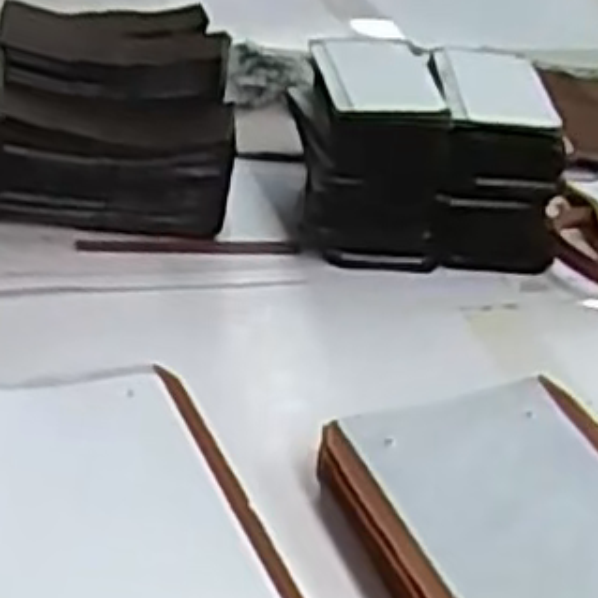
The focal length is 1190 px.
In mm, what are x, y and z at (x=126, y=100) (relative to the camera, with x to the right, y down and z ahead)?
(-112, -129, 796)

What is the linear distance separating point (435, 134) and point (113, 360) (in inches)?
9.86

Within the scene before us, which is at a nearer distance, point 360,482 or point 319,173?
point 360,482

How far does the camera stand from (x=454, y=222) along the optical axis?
0.759m

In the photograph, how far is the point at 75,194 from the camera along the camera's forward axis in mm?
756

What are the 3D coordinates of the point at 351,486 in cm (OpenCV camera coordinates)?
(2.3, 8.4, 53.0)

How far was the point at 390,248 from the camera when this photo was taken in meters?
0.764

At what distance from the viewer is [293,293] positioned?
732 millimetres

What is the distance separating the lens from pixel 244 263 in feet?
2.479

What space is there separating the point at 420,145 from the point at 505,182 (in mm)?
59

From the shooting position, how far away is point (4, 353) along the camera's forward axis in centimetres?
63.5

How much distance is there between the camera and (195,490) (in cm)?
54.4

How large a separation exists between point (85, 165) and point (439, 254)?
0.228 m

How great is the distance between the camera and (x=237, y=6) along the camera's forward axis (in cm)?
134.3

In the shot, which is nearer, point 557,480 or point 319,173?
point 557,480

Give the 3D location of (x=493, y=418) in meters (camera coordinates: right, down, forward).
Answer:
(0.095, 0.058, 0.573)

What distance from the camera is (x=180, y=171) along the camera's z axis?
74.5 cm

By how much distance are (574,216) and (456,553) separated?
1.214 ft

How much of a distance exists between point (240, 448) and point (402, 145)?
0.251 meters

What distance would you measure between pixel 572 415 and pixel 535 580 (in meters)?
0.123
